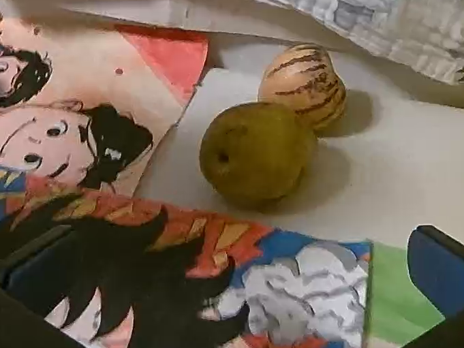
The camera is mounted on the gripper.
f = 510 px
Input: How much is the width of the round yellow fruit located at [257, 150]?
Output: For the round yellow fruit located at [257, 150], the width is 5.4 centimeters.
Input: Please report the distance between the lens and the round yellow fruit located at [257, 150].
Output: Along the camera's viewing axis, the round yellow fruit located at [257, 150] is 23.9 centimeters out.
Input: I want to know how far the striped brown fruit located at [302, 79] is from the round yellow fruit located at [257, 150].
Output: In the real scene, the striped brown fruit located at [302, 79] and the round yellow fruit located at [257, 150] are separated by 7.2 centimeters, point to point.
